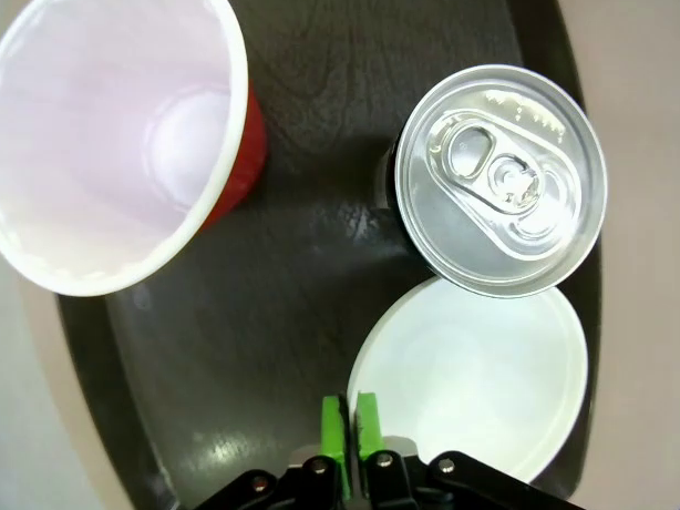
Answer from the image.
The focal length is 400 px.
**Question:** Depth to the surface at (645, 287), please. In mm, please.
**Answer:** 227 mm

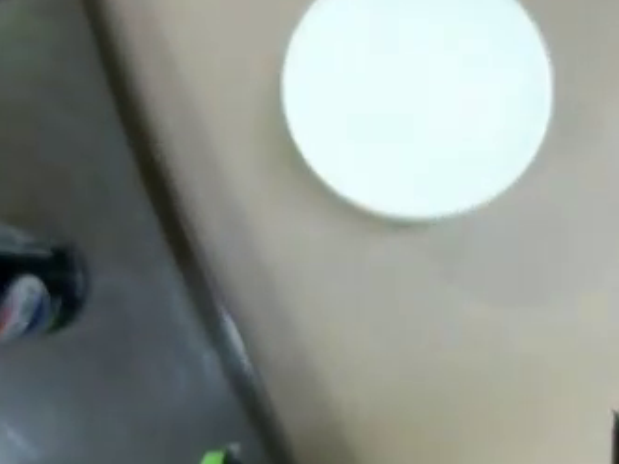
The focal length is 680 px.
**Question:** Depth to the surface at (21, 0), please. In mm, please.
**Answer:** 319 mm

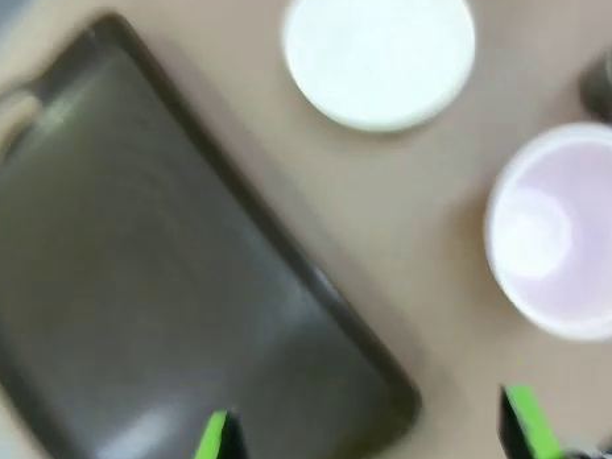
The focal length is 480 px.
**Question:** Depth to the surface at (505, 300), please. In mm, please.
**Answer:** 308 mm

